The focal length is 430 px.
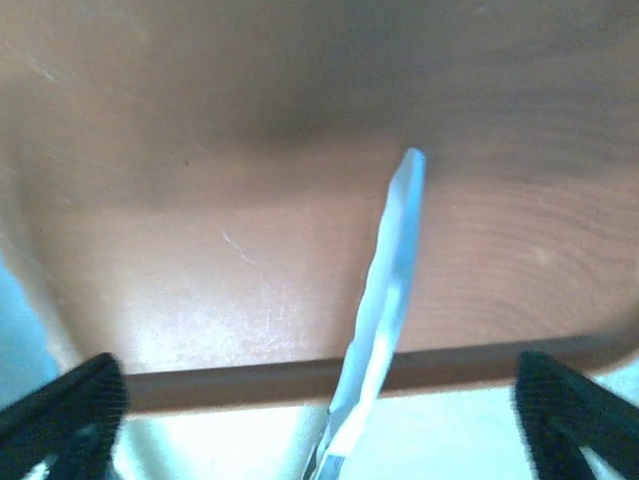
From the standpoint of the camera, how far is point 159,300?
14.7cm

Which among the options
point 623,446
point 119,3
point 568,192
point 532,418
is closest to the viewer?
point 623,446

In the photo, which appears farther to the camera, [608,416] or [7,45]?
[7,45]

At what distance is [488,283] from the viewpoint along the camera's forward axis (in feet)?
0.50

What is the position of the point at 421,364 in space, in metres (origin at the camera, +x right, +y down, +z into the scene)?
(0.037, 0.045, 0.158)

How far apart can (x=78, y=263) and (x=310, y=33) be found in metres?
0.11

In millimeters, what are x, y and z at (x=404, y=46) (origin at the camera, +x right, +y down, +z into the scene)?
(26, -60, 131)

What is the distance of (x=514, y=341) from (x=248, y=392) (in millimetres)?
99

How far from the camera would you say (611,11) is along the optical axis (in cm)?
13.3

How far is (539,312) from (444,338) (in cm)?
3.6

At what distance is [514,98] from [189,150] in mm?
106

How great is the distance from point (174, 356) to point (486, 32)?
0.492 ft

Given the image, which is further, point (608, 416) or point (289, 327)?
point (289, 327)

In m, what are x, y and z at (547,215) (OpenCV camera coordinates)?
(0.079, -0.009, 0.148)

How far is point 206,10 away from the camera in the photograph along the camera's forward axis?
125 mm

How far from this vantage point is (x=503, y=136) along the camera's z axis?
0.461 ft

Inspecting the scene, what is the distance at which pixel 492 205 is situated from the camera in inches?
5.75

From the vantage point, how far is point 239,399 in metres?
0.15

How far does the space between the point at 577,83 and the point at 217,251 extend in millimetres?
130

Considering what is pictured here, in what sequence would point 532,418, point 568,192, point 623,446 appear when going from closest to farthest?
point 623,446
point 532,418
point 568,192

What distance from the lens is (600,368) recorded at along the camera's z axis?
154 mm

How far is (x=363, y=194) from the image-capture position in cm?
14.2

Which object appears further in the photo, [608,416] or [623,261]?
[623,261]
